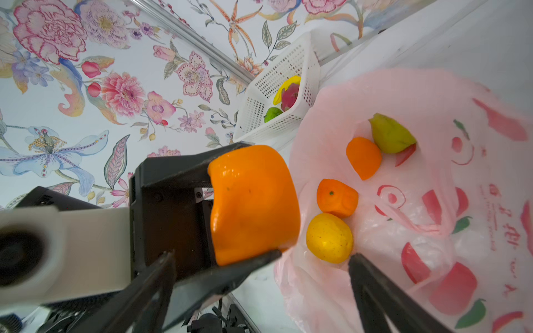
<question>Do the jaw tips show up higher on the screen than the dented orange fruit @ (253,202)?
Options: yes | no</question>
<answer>no</answer>
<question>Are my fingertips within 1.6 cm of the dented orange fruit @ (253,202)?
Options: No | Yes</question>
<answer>No</answer>
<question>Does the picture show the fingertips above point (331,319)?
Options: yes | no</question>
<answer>yes</answer>
